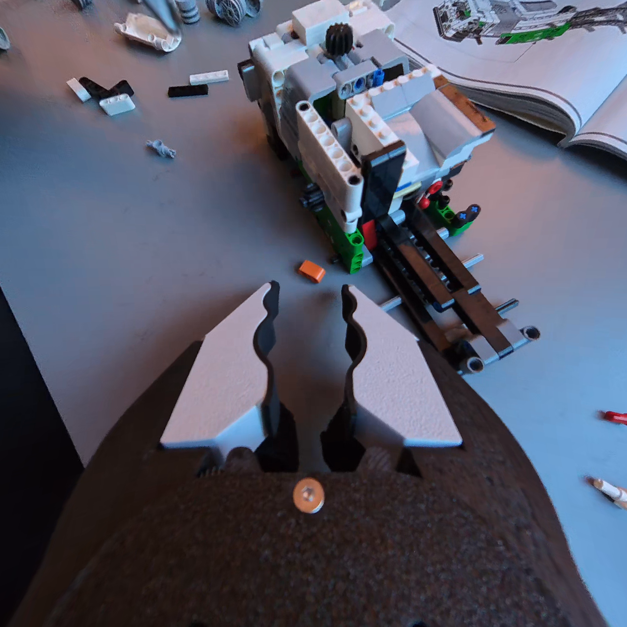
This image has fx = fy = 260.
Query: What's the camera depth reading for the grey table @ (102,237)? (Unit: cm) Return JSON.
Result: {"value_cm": 18.0}
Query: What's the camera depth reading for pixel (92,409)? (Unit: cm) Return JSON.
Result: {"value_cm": 14.6}
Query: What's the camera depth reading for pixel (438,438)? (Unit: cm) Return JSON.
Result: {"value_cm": 6.3}
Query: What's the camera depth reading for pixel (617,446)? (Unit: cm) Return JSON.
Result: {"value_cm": 13.0}
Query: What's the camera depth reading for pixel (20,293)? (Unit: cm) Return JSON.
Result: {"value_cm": 17.0}
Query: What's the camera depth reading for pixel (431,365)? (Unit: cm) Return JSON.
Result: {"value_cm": 8.3}
